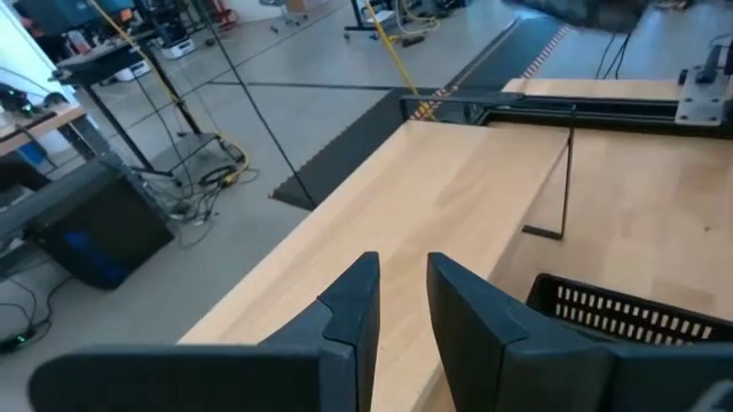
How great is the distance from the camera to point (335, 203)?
393mm

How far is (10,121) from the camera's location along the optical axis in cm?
211.3

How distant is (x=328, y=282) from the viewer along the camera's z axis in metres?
0.312

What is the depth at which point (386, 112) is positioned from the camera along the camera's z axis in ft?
9.732

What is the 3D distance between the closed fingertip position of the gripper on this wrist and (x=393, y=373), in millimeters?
153

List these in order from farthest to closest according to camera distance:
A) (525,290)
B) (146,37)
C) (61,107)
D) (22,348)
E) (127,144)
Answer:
1. (127,144)
2. (146,37)
3. (61,107)
4. (22,348)
5. (525,290)

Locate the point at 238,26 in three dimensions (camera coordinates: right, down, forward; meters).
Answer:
(-2.127, -2.974, 5.988)

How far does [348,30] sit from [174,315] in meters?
4.094

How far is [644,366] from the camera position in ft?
0.112

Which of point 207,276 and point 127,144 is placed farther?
point 127,144

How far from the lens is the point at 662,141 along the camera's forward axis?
1.808 feet

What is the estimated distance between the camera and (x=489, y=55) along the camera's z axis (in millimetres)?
3265

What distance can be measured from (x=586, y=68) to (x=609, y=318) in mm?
2810

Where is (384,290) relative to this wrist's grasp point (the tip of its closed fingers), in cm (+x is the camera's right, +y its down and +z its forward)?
(0.2, 4.4, 18.0)

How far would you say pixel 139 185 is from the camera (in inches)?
91.24

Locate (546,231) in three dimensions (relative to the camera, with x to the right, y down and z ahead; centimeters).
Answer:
(23.0, 2.9, 47.8)

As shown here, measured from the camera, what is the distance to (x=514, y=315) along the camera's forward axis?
0.068 metres

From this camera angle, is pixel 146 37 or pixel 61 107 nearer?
pixel 61 107

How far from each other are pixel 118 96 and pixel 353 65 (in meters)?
2.634

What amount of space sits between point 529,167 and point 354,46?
4464 millimetres

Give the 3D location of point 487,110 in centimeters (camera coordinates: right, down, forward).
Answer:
(22.9, -19.2, 71.8)

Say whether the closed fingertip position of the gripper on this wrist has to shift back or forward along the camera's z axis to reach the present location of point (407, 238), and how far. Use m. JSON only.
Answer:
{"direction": "forward", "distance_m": 0.216}

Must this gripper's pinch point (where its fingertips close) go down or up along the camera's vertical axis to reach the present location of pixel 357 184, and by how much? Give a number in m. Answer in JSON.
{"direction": "up", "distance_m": 0.046}

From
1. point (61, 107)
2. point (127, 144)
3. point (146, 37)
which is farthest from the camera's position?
point (127, 144)

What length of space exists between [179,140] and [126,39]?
3.601 feet

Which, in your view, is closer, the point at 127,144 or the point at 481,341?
the point at 481,341

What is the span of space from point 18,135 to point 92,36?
3.166 feet
